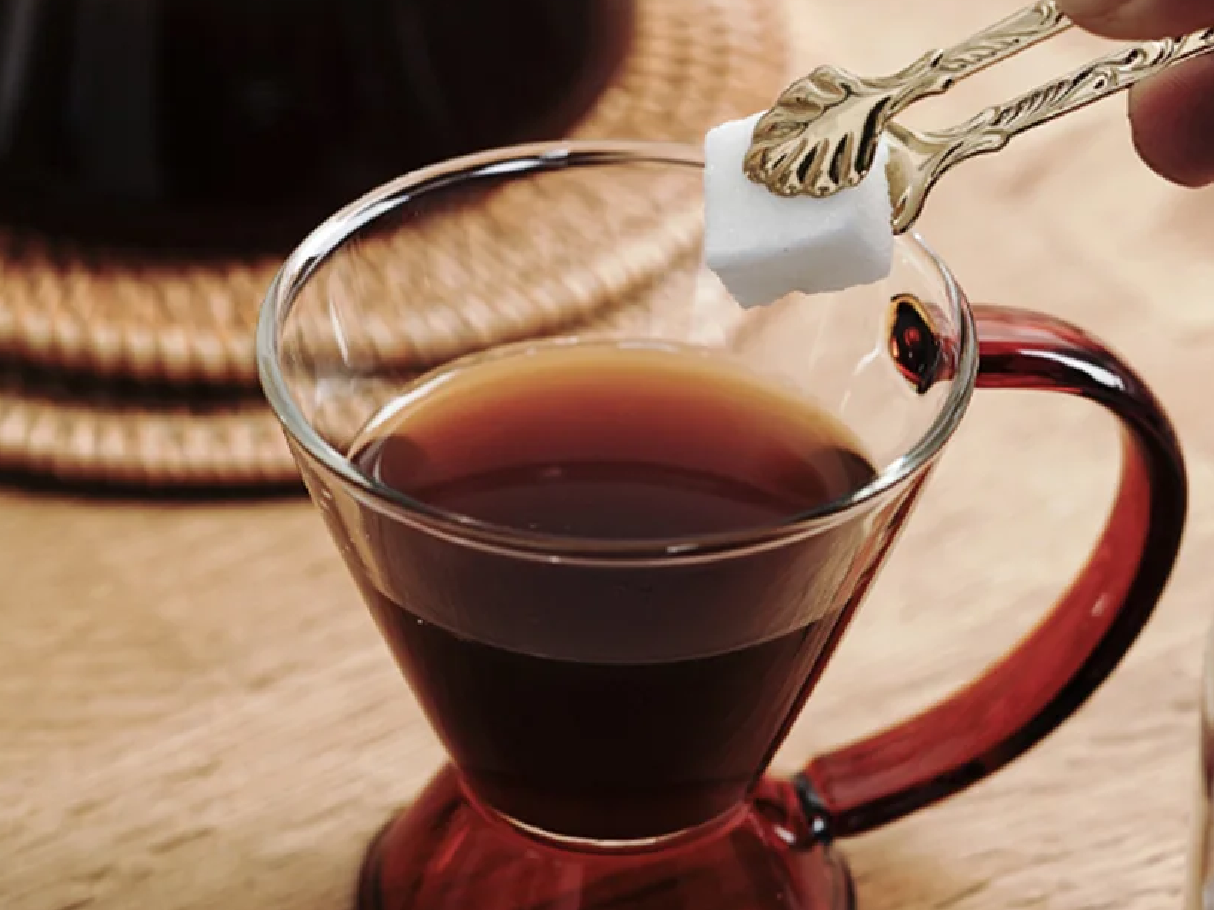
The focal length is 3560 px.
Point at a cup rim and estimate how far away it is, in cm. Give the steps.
Position in the image: (522, 539)
Edges: (267, 301), (945, 443)
Size in the image = sqrt((945 - 267)^2 + (443 - 301)^2) = 693 px
Actual size: about 7.3 cm
Distance = focal length * actual size / size in the image = 3560 * 7.3 / 693 = 37.5 cm
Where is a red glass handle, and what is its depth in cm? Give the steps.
Position in the image: (1060, 634)
Edges: (850, 834), (1140, 379)
Size in the image = sqrt((1140 - 850)^2 + (834 - 379)^2) = 540 px
Actual size: about 6.1 cm
Distance = focal length * actual size / size in the image = 3560 * 6.1 / 540 = 40.2 cm
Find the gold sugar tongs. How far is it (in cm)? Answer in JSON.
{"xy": [865, 109], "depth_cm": 36.8}
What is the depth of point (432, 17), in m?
0.498
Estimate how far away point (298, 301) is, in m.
0.393
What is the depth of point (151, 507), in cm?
47.8
